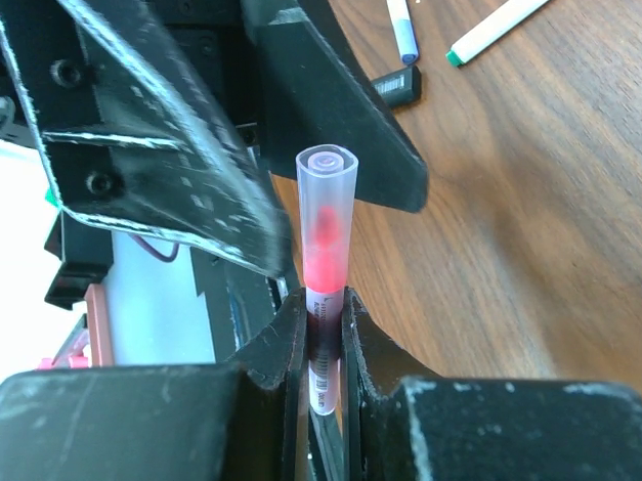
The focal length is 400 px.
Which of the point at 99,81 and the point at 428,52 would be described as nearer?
the point at 99,81

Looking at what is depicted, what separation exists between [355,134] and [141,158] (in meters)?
0.059

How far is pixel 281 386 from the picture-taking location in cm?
4.1

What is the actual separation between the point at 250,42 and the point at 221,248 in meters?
0.084

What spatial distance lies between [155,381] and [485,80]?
0.837 ft

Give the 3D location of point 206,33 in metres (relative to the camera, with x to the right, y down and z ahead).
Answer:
(-0.039, -0.070, 0.137)

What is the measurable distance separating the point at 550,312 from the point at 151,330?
51.2 centimetres

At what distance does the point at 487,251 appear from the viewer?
22.3cm

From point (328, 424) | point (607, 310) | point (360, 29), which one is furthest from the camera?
point (360, 29)

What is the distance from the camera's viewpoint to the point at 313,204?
0.294ft

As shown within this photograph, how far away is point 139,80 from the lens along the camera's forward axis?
0.294ft

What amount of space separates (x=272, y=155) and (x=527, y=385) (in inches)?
5.16

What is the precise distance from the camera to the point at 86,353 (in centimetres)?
80.1

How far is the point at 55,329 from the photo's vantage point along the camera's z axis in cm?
97.6

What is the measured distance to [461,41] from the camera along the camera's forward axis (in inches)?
9.50

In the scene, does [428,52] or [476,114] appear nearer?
[476,114]

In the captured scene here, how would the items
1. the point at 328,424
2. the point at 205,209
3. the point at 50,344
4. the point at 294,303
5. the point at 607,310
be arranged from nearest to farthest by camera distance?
the point at 205,209 → the point at 294,303 → the point at 607,310 → the point at 328,424 → the point at 50,344

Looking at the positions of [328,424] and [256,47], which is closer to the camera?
[256,47]

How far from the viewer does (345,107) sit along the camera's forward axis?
0.117 m

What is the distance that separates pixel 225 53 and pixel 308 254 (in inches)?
3.39

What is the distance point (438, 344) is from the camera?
0.238 meters

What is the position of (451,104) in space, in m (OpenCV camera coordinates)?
(0.082, -0.085, 0.252)

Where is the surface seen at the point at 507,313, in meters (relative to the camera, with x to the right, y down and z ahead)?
(0.099, 0.039, 0.211)
